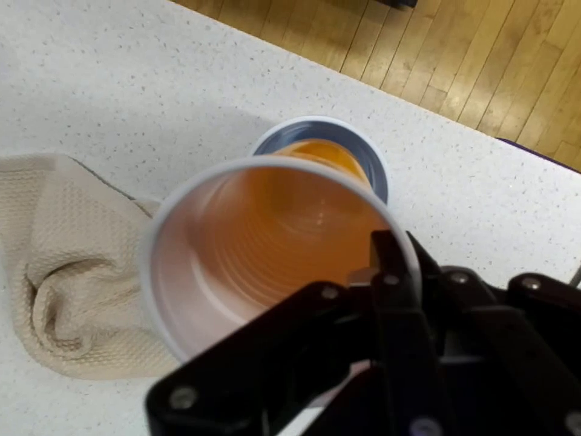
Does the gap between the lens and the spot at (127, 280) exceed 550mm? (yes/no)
No.
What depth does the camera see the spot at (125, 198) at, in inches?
Roughly 15.2in from the viewpoint.
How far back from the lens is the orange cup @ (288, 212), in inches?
Roughly 8.7in from the viewpoint.
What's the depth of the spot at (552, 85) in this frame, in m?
Roughly 1.088m from the viewpoint.
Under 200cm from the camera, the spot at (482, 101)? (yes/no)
Yes.
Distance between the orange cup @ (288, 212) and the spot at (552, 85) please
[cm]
114.0cm
